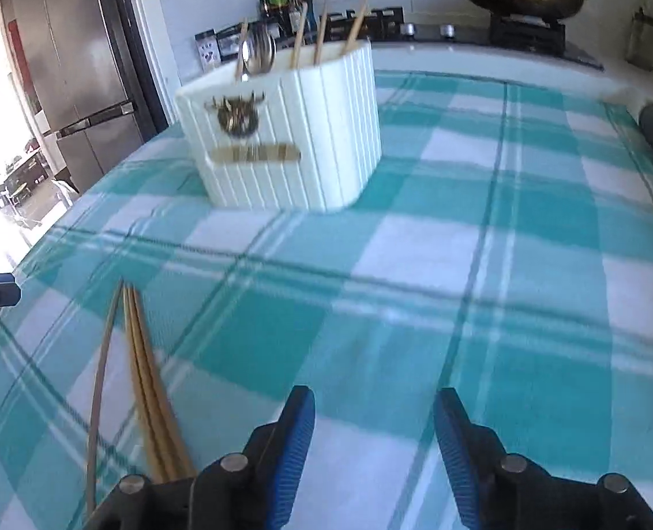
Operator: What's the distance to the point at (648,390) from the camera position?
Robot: Approximately 5.1 inches.
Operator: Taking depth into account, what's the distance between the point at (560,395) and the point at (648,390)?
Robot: Approximately 2.4 inches.
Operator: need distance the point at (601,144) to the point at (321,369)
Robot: Approximately 17.4 inches.
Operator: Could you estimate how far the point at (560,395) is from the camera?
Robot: Approximately 5.9 inches.
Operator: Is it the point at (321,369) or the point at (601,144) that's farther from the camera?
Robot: The point at (601,144).
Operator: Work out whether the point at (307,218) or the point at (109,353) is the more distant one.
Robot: The point at (307,218).
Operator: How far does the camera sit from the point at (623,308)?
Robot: Approximately 6.9 inches.
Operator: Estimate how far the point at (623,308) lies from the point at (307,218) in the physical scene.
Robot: Approximately 10.1 inches.
